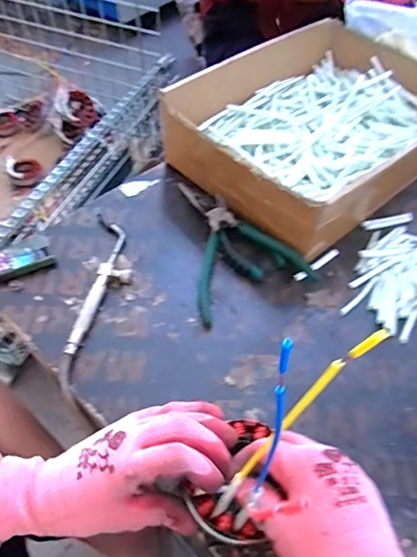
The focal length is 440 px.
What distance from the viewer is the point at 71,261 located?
18.70 inches

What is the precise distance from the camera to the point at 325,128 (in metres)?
0.56

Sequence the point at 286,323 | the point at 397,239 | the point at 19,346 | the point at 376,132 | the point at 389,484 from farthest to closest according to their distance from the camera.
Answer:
the point at 19,346
the point at 376,132
the point at 397,239
the point at 286,323
the point at 389,484

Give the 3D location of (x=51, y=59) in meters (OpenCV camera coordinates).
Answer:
(-0.442, -0.613, 1.309)

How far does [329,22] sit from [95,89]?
78.9cm

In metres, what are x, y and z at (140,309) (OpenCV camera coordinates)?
(-0.067, 0.031, 0.437)

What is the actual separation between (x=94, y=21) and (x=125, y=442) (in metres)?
1.14

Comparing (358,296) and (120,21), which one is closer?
(358,296)

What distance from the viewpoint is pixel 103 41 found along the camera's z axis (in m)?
1.22

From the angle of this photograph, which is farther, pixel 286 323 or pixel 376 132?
pixel 376 132

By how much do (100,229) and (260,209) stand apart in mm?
177

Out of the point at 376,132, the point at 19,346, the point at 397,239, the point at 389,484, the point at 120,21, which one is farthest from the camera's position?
the point at 120,21

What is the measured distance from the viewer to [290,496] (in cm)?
25.4

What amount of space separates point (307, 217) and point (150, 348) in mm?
194

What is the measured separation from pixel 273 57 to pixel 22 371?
787 mm

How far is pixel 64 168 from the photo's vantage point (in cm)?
85.9

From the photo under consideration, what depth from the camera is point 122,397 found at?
0.38 meters

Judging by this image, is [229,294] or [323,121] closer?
[229,294]

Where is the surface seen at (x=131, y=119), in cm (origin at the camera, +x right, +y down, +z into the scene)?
(-17.2, -35.7, 103.2)

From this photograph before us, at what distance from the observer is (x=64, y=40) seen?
1.25 metres

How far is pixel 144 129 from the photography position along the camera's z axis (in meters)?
1.08

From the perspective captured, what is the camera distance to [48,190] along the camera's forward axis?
83.4 cm

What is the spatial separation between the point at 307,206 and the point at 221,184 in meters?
0.12
